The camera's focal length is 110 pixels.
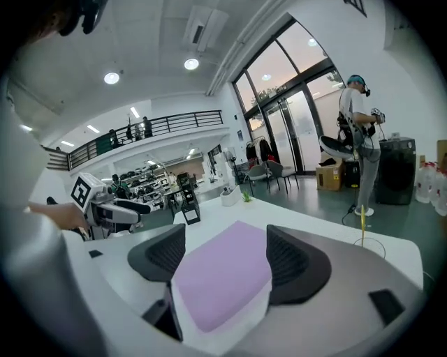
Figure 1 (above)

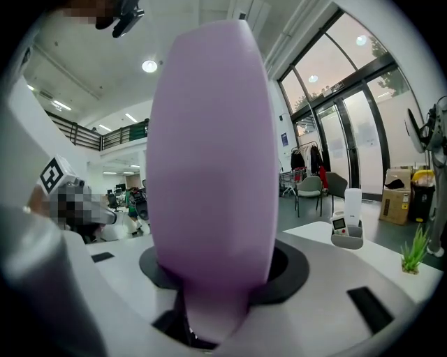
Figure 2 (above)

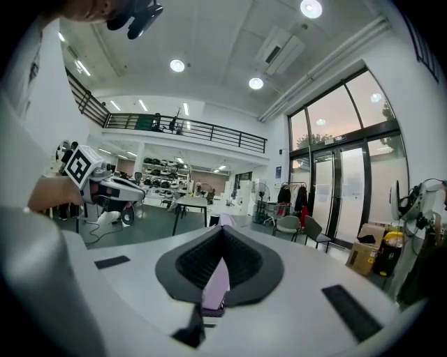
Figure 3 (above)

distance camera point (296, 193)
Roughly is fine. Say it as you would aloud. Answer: Two hundred fifty-five centimetres
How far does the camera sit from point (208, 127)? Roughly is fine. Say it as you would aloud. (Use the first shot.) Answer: Four hundred thirty-eight centimetres
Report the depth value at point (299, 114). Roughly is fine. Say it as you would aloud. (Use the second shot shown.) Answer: Two hundred sixty-six centimetres
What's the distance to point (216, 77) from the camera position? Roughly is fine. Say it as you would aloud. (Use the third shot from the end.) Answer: Three hundred fifty-four centimetres
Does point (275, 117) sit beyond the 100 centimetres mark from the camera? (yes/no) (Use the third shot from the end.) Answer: Yes
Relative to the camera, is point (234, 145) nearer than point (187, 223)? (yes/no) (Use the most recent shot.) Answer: No
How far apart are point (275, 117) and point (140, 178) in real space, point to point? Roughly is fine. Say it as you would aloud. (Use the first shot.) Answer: Five hundred forty centimetres
